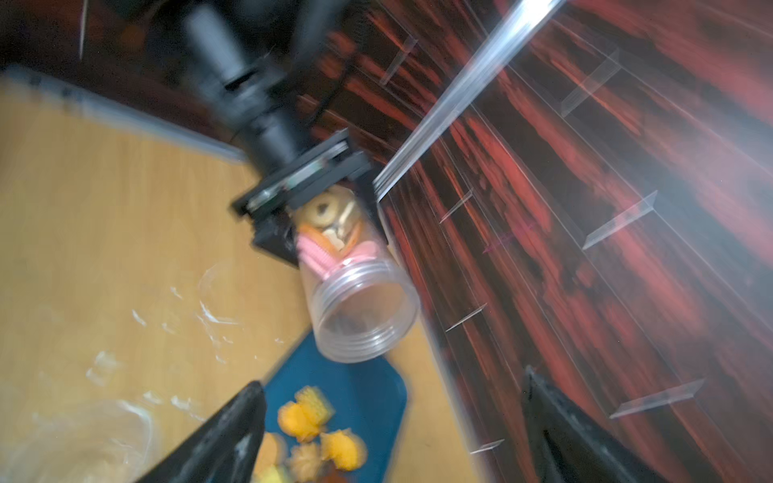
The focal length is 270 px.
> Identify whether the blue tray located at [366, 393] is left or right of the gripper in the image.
Left.
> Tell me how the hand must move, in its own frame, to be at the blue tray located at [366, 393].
Left: 4.4 cm / down: 33.3 cm / forward: 23.7 cm.
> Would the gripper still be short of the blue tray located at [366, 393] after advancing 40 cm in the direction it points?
No.
